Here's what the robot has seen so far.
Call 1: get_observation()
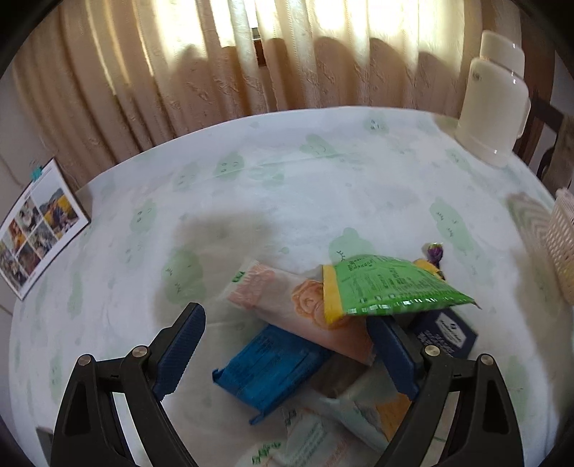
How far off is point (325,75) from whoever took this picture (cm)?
63.6 cm, roughly.

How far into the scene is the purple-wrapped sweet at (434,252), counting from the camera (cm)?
That's 16.8 cm.

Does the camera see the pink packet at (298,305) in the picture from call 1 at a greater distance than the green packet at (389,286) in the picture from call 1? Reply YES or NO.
YES

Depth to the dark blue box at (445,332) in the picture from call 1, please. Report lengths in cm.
Approximately 11.3 cm.

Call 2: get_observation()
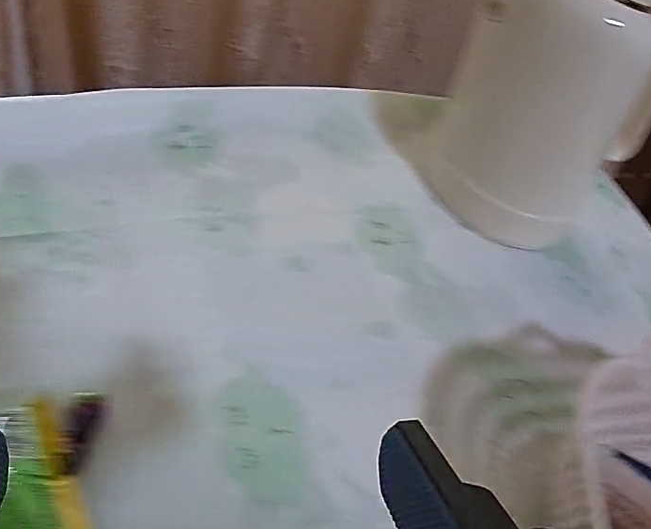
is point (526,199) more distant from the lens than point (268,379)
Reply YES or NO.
YES

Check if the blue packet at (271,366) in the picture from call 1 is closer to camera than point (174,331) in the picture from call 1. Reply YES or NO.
NO

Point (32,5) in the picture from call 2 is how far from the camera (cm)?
It's about 70.1 cm away.

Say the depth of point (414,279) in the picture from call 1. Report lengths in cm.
About 10.6 cm.

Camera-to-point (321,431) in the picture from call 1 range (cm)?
Its depth is about 9.0 cm.

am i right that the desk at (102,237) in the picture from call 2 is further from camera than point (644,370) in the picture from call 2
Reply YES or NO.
YES

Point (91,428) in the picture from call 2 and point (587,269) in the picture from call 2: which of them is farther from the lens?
Point (587,269) in the picture from call 2 is further.

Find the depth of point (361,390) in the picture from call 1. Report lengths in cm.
Around 9.1 cm.

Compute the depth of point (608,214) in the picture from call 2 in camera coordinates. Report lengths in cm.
Somewhere near 46.6 cm.

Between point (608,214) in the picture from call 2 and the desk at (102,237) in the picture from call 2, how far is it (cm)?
Around 40.9 cm, point to point.

